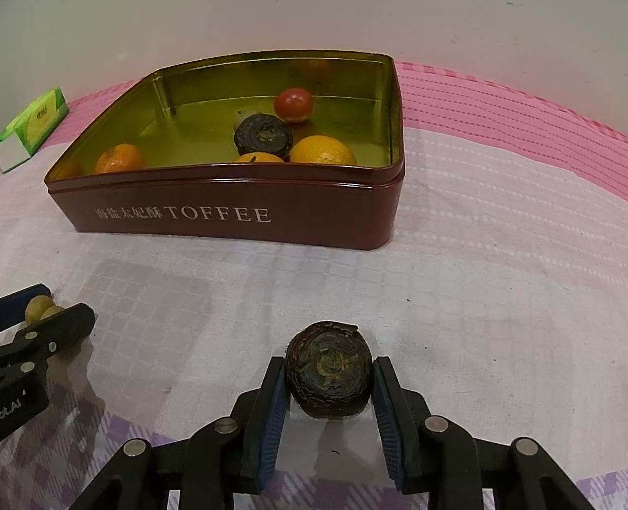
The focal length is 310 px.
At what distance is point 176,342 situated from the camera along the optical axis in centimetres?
13.4

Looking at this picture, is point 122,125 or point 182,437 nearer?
point 182,437

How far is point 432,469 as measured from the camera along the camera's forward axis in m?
0.06

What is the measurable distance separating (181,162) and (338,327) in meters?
0.18

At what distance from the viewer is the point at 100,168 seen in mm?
178

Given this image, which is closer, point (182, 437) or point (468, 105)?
point (182, 437)

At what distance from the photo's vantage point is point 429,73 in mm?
295

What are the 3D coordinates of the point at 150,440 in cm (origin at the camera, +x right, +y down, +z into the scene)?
(-7.5, 8.0, 10.6)

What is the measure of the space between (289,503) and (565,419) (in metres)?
0.13

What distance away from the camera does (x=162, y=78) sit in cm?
25.3

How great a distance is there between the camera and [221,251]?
0.16m

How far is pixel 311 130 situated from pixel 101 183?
0.16m

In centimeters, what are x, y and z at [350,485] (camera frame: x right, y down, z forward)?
(1.3, 8.8, 9.4)

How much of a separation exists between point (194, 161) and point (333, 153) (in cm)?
11.8

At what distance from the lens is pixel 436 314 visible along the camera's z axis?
0.446 feet

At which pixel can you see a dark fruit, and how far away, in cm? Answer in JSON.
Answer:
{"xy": [329, 374], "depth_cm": 10.4}

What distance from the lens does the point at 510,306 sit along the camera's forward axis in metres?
0.14

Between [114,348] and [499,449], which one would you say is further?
[114,348]
